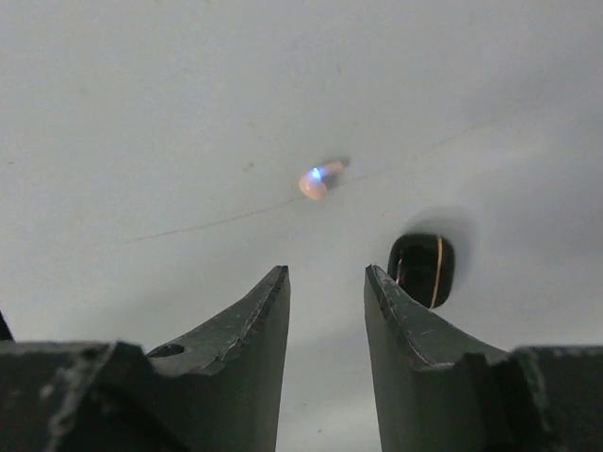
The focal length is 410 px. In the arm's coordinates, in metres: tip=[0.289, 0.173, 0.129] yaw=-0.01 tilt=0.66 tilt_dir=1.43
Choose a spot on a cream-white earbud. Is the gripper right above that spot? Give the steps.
Cream-white earbud: at (312, 181)
Going straight down, the gripper lands at: (309, 211)
Gap right in the picture ≈ 0.002 m
Gap up in the picture ≈ 0.020 m
Picture right, in the arm's axes = (cos(yaw), sin(yaw)) = (cos(-0.01), sin(-0.01)) = (1.000, -0.010)
Picture up, in the arm's axes = (-sin(yaw), cos(yaw)) = (0.010, 1.000)
Move = gap right × picture right + gap up × picture up = 0.002 × (1.000, -0.010) + 0.020 × (0.010, 1.000) = (0.002, 0.020) m
Target = tip + move = (0.289, 0.173) + (0.002, 0.020) = (0.291, 0.193) m
Distance to move = √(0.002² + 0.020²) = 0.02010 m
Lined up (within 0.02 m)? 0.02010 ≥ 0.02, so no
